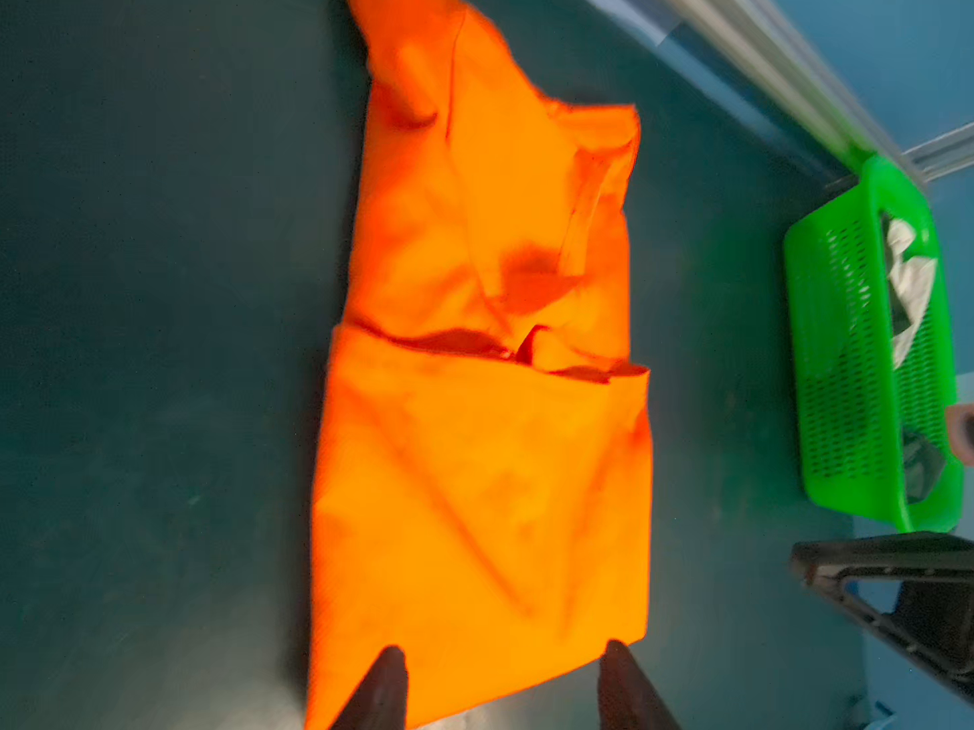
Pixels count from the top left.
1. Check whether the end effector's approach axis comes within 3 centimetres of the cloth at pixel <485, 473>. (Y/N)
N.
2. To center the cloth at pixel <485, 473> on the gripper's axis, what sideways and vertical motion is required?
0.7 centimetres left and 5.8 centimetres down.
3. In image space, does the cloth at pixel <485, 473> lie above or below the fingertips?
Above.
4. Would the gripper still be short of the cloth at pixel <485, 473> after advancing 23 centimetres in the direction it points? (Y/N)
N.
